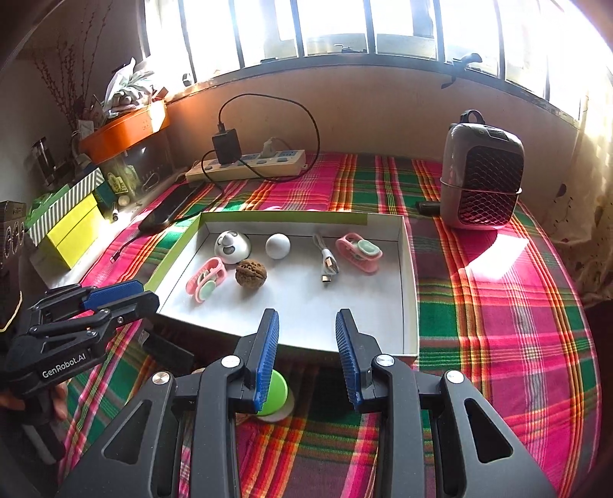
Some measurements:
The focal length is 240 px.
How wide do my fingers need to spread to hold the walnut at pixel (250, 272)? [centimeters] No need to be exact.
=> About 3 centimeters.
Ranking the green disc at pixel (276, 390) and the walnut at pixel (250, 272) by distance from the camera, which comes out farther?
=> The walnut.
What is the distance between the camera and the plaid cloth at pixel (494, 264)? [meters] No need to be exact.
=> About 0.21 meters.
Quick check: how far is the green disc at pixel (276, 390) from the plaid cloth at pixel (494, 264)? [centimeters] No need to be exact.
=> About 26 centimeters.
